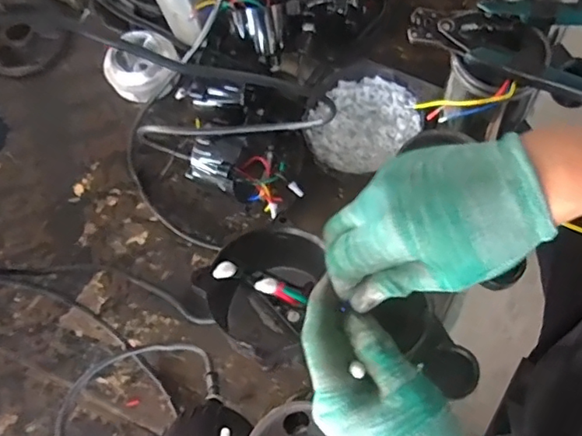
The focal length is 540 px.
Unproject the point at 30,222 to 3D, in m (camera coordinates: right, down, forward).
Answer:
(-0.324, 0.006, 0.718)

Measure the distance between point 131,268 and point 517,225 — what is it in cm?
50.7

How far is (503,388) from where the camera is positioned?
1.27 metres

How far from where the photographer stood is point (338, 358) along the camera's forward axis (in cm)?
33.0

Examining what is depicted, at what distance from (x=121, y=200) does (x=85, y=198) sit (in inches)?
1.80

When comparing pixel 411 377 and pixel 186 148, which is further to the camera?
pixel 186 148

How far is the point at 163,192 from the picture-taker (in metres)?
0.70

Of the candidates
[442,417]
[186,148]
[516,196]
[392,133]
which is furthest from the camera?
[186,148]

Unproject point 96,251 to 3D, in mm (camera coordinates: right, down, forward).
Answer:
(-234, 41, 685)

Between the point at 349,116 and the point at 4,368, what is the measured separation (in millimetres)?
504

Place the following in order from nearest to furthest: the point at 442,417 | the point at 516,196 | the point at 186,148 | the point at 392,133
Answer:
the point at 516,196, the point at 442,417, the point at 392,133, the point at 186,148

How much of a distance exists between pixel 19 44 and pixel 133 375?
19.48 inches

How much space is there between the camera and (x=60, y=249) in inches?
27.80

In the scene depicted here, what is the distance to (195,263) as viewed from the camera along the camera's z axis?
66.2 centimetres

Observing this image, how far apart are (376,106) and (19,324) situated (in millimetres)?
499

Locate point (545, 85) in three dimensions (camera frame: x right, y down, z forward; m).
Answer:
(0.228, -0.119, 0.460)

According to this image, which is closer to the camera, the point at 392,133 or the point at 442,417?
the point at 442,417

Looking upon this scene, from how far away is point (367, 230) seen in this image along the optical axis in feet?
0.97

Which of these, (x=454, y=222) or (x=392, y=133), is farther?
(x=392, y=133)

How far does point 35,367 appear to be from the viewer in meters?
0.64

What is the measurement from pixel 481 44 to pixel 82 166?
51.5 cm

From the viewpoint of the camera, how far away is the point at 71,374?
0.64 m

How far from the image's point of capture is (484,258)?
0.29m
